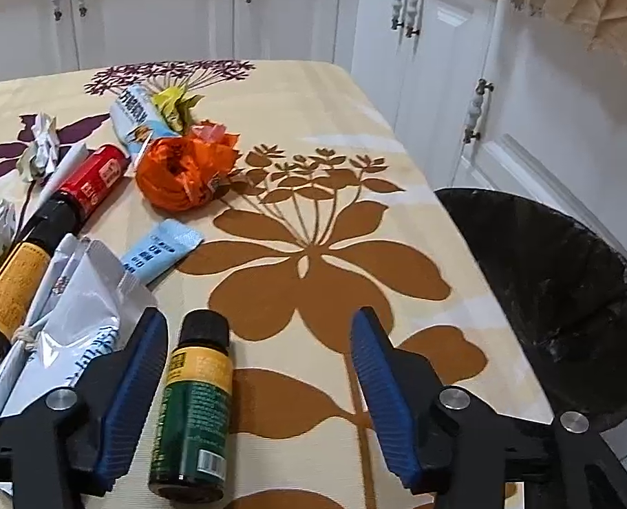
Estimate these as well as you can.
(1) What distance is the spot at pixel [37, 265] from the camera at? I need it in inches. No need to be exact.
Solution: The camera is 6 inches from the spot at pixel [37, 265].
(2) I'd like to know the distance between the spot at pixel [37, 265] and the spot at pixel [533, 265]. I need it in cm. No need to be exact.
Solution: Looks like 44 centimeters.
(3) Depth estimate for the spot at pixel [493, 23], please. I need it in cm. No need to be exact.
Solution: It's 58 centimeters away.
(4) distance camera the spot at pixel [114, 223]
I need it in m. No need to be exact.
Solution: The depth is 0.21 meters.
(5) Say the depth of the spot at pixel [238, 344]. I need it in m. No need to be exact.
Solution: I'd estimate 0.17 meters.
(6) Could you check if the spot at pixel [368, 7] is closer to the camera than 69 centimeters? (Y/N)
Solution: N.
